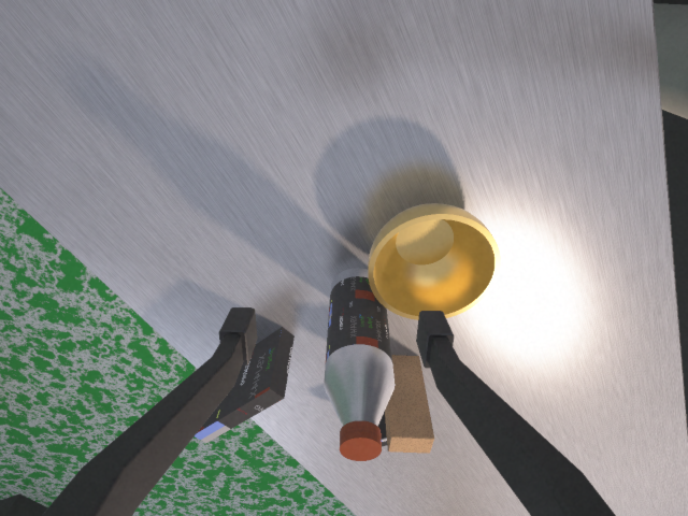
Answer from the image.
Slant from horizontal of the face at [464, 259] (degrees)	51°
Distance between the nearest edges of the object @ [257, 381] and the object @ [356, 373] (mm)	72 millimetres
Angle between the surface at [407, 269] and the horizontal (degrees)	42°
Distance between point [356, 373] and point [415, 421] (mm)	148 millimetres
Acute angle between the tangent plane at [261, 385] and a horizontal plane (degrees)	90°
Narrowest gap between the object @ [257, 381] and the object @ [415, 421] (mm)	111 millimetres
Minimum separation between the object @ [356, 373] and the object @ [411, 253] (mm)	5 millimetres
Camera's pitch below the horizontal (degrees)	56°
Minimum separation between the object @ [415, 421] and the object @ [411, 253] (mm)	108 millimetres
